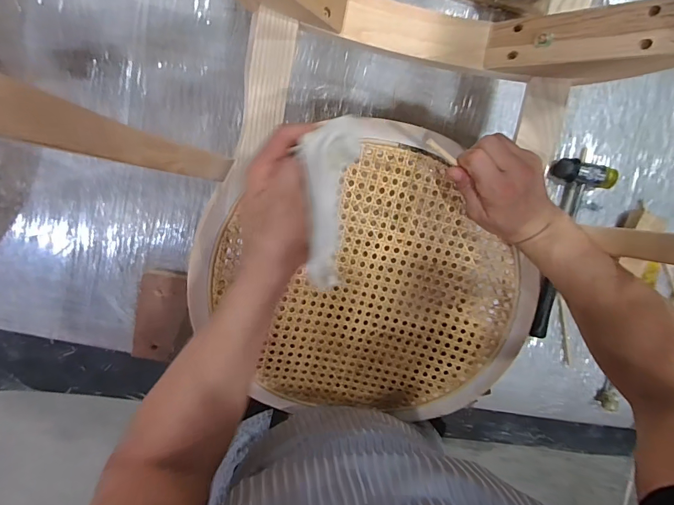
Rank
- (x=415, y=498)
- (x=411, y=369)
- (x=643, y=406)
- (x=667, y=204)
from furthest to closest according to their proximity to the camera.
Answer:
(x=667, y=204), (x=411, y=369), (x=643, y=406), (x=415, y=498)

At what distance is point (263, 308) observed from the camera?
0.348 meters

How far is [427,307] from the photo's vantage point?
0.531m

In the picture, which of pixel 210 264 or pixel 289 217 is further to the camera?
pixel 210 264

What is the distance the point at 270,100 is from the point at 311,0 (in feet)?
0.355

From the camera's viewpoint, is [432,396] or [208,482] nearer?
[208,482]

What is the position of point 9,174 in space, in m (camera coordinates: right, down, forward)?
(-0.464, -0.110, 0.545)

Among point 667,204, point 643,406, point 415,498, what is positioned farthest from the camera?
point 667,204

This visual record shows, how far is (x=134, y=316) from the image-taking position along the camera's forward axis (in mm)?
585

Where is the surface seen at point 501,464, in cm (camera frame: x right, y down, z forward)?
(63.5, 81.7, 148.4)

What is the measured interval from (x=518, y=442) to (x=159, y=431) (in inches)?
61.96

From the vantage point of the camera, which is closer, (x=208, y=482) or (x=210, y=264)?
(x=208, y=482)

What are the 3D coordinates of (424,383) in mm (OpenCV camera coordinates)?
(128, 192, 566)

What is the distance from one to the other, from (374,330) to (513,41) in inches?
15.44

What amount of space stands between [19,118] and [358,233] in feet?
1.189

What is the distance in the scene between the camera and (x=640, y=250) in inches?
15.32

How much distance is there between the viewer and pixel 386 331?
0.542 metres

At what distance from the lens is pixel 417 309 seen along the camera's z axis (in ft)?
1.747

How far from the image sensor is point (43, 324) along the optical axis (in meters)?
0.579

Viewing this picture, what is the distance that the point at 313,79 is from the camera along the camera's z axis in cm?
56.0

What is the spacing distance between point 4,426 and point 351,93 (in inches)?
69.50

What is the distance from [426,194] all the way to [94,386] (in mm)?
1400

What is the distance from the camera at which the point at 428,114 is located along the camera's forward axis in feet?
1.904
